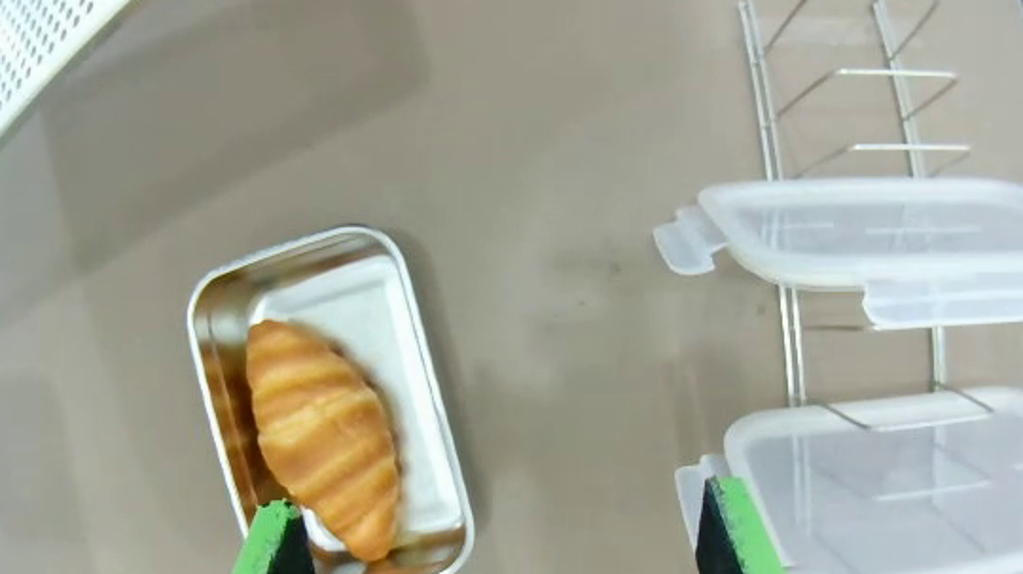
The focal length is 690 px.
Measured across, the golden-brown bread roll at (326, 442) comes to 7 centimetres.
At full length, the golden-brown bread roll at (326, 442) measures close to 12 centimetres.
The photo places the golden-brown bread roll at (326, 442) at a depth of 35 centimetres.
The range from the camera to the lid at (950, 499) is 25 centimetres.
